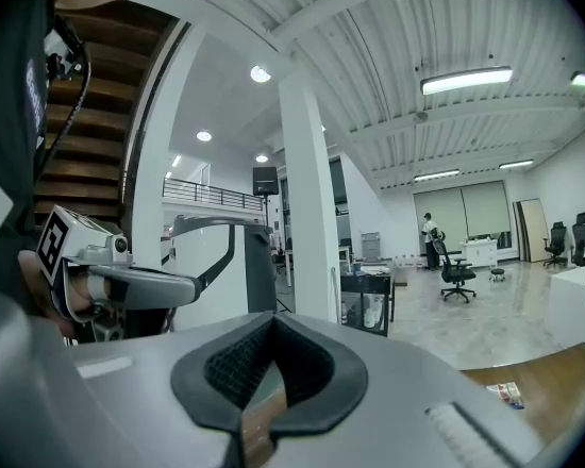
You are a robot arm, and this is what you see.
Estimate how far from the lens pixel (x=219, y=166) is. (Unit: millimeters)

about 6708 mm

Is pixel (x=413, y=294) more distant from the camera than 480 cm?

no

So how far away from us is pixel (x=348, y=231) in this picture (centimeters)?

about 648.2 cm

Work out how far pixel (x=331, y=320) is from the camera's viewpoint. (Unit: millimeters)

about 904 mm

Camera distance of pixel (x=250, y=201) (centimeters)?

about 781.6 cm

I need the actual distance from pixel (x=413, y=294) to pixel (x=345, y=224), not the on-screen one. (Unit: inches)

about 163.0 in

